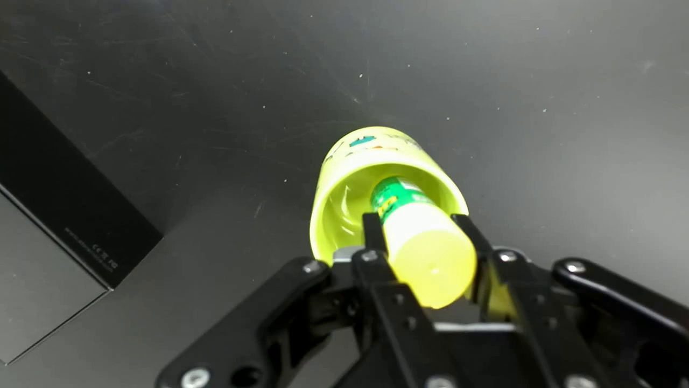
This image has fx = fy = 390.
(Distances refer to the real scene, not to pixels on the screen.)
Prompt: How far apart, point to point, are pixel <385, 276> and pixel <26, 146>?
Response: Approx. 26.4 centimetres

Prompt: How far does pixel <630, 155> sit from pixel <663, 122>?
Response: Approx. 3.1 centimetres

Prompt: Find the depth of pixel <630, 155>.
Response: Approx. 29.5 centimetres

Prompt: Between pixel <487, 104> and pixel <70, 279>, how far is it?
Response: Approx. 29.9 centimetres

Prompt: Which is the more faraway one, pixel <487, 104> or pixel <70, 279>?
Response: Pixel <487, 104>

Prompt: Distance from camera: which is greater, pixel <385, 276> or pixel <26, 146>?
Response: Pixel <26, 146>

